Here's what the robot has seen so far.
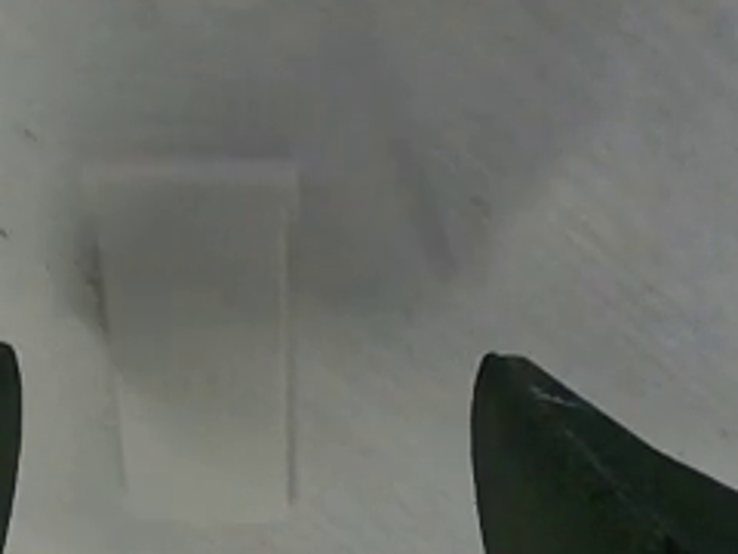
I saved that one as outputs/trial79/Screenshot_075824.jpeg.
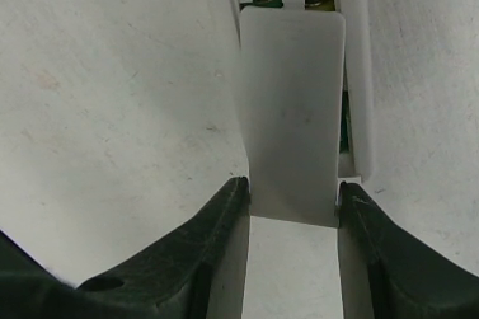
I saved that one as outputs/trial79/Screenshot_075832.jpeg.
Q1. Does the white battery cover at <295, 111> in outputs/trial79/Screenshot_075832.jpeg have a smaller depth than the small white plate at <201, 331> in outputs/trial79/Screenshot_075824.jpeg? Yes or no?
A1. yes

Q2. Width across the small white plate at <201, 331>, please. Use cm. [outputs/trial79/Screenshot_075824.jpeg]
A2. 2.6 centimetres

